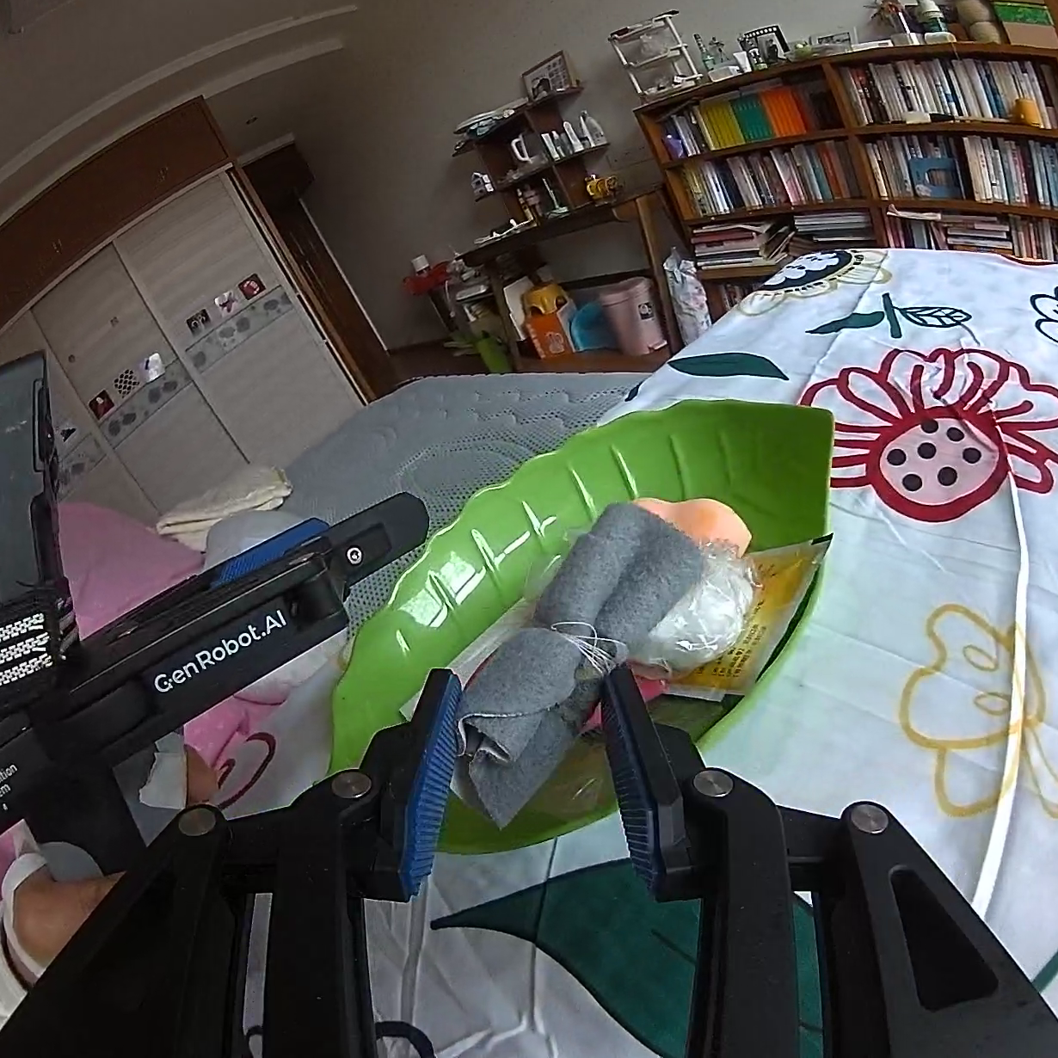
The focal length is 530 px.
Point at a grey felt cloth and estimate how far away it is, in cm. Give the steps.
Pixel: (632, 566)
Endpoints: (469, 780), (666, 522)
Apparent span = √((666 − 469)² + (780 − 522)²) = 325 px
True span ≈ 8.2 cm
Depth = focal length × true span / apparent span = 530 × 8.2 / 325 = 13.4 cm
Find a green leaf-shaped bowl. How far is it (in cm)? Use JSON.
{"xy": [761, 458], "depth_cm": 22.9}
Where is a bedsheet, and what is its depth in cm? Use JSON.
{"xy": [971, 679], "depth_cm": 13.1}
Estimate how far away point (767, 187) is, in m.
1.454
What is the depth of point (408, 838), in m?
0.069
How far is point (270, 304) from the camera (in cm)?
265.4
